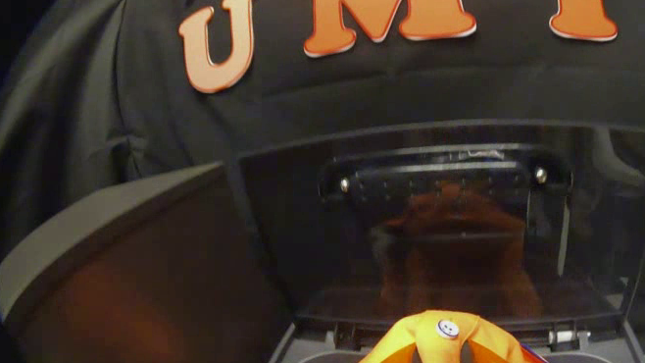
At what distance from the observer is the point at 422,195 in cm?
25.1

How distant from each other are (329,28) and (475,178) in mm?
592

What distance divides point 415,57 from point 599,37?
16.48 inches

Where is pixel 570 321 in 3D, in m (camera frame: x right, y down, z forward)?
(0.233, 0.162, 0.210)

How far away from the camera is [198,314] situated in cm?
25.7

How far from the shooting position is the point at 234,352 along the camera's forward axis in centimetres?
28.2

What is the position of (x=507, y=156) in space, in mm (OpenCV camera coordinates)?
(138, -25, 210)

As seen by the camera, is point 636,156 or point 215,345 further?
point 215,345

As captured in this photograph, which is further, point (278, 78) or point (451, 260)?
point (278, 78)

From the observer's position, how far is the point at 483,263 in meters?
0.245

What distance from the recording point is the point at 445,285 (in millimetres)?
268

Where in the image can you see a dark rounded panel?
(130, 322)

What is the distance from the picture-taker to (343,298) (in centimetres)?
32.4

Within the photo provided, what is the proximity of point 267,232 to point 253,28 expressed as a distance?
65.4 centimetres

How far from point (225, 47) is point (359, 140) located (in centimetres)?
71.5

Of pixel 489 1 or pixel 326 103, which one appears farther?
pixel 326 103

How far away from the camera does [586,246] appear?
0.196m

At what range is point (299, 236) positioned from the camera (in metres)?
0.324
